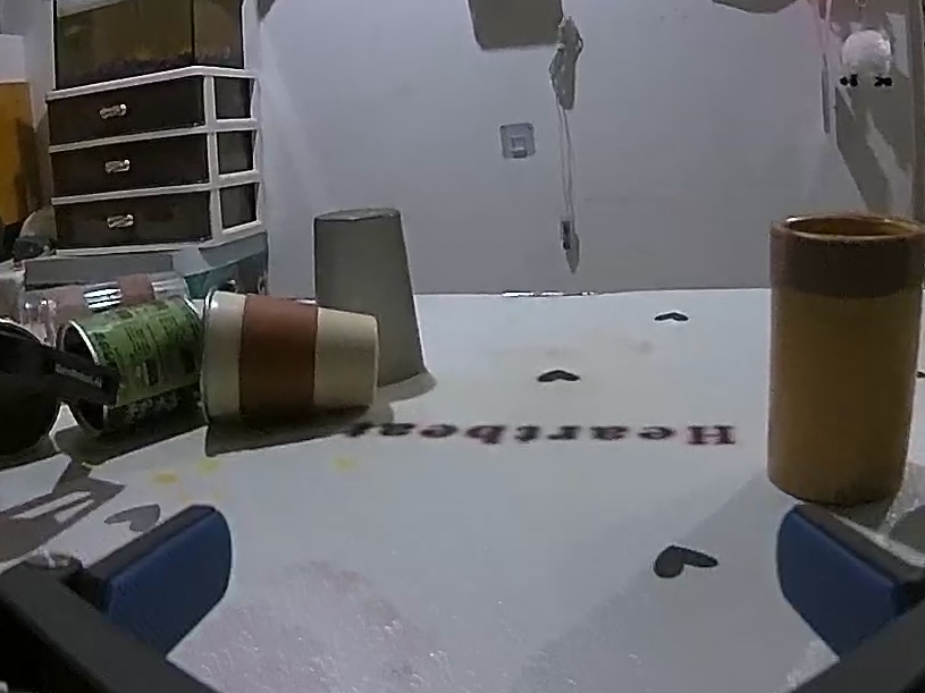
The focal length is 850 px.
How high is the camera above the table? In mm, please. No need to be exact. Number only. 180
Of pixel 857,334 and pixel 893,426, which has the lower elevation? pixel 893,426
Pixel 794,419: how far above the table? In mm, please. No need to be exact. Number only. 36
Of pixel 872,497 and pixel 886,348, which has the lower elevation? pixel 872,497
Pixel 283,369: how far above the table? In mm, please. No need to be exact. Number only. 38
